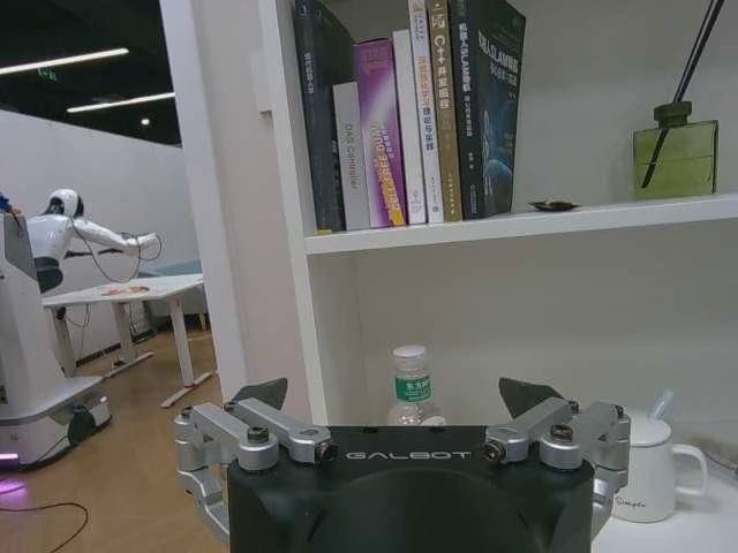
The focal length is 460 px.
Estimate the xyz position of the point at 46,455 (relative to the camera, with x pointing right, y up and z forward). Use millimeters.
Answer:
(-1611, -873, 2241)

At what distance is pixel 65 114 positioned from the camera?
4734 mm

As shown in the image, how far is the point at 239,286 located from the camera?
2.454ft

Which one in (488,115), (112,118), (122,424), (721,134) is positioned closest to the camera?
(488,115)

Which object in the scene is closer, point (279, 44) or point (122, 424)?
point (279, 44)

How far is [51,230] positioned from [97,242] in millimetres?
227

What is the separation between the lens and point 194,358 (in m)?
3.743

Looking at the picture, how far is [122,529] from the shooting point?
1.696 meters

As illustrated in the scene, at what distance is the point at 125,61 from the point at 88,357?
10.958 ft

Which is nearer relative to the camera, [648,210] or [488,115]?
[648,210]

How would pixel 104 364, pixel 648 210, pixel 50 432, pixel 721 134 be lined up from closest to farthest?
1. pixel 648 210
2. pixel 721 134
3. pixel 50 432
4. pixel 104 364

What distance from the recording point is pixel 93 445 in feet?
7.903

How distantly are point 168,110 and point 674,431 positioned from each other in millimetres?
5914

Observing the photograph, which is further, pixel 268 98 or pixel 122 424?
pixel 122 424

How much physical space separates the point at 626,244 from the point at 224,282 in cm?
61.4

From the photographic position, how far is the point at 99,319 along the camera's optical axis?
13.209ft

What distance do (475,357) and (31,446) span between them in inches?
96.26

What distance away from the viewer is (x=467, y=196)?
482mm

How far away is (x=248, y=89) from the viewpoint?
0.690 metres

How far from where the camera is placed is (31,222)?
242.9 centimetres

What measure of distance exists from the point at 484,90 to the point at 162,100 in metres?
5.771

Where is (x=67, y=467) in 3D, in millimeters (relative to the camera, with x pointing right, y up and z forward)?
(-1485, -917, 2207)

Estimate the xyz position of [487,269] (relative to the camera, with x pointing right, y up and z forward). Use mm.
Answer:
(175, 18, 676)
